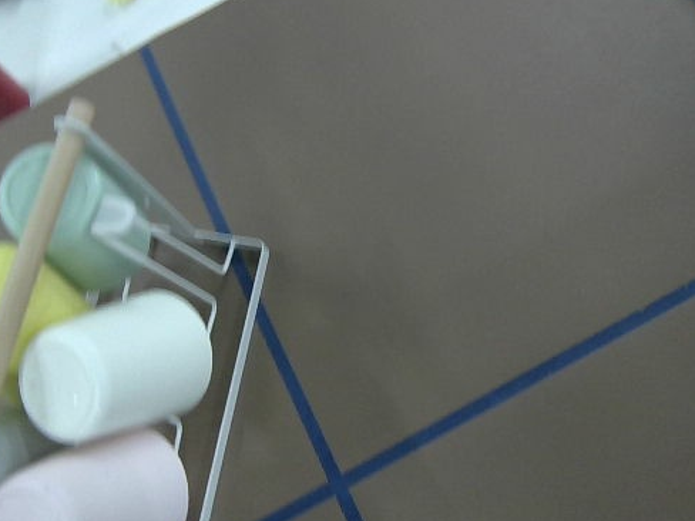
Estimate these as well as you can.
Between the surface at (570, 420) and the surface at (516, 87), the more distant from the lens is the surface at (516, 87).
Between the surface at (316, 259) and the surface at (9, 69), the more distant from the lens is the surface at (9, 69).
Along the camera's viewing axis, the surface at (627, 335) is 442 mm out.
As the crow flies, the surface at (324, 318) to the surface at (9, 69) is 509 mm.
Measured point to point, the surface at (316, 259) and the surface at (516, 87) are 202 mm apart.
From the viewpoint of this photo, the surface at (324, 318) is 480 mm away.
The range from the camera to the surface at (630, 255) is 457 mm.
